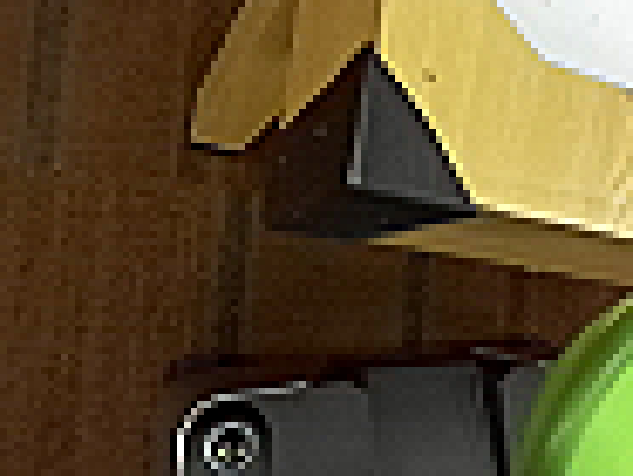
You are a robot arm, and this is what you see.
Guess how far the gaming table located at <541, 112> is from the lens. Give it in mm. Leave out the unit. 250
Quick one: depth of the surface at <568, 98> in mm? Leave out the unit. 254
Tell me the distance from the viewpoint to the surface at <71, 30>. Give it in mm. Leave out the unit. 971
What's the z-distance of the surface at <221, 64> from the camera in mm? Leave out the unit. 747
